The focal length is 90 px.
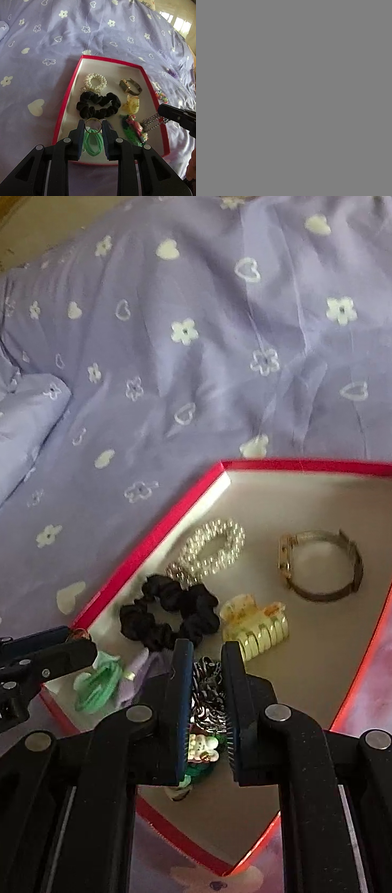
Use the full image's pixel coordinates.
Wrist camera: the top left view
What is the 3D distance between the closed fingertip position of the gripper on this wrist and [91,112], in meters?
0.039

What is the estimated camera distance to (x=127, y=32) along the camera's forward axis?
0.400 meters

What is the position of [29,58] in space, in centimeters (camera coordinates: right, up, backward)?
(-22.1, 13.0, -22.1)

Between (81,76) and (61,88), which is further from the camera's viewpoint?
(81,76)

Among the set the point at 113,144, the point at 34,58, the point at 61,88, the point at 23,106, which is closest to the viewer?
the point at 113,144

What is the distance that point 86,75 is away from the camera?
0.231 m

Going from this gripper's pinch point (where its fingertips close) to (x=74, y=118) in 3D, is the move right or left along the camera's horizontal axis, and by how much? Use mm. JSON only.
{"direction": "left", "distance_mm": 36}

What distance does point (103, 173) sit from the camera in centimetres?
10.7

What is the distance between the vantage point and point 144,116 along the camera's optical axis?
0.635 ft

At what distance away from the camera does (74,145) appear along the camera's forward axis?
7.2cm

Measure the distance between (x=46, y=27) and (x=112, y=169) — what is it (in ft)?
1.723

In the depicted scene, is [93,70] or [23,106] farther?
[93,70]

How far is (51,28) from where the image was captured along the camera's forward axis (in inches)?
11.42

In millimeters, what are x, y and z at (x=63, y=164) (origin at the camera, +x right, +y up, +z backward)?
(-23, -45, -49)

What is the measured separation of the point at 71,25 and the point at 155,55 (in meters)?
0.490

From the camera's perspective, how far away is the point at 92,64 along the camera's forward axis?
282 mm

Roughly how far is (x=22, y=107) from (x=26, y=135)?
0.196 feet

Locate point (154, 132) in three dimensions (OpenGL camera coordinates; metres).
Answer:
(0.125, -0.075, -0.170)

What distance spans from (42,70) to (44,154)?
221 millimetres

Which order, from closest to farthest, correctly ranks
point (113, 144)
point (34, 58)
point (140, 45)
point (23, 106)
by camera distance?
point (113, 144) → point (23, 106) → point (34, 58) → point (140, 45)

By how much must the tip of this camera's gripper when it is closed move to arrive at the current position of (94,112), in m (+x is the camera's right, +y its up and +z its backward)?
(0.002, 0.010, -0.039)

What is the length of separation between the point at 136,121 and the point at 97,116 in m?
0.073

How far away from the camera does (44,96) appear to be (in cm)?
16.9

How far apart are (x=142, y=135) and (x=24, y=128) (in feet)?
0.695

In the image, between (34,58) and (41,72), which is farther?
(34,58)

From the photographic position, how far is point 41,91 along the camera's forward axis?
6.89 inches

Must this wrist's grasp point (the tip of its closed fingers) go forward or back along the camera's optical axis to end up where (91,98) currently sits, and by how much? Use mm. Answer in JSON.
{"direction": "forward", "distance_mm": 54}
